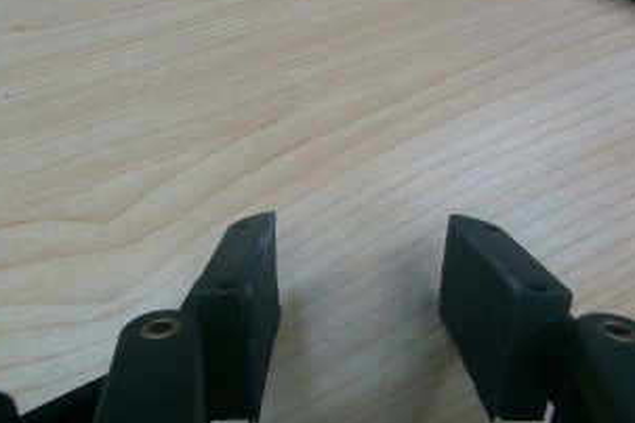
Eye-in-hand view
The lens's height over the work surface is 4.2 inches.
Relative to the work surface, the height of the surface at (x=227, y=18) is 0.0 inches.
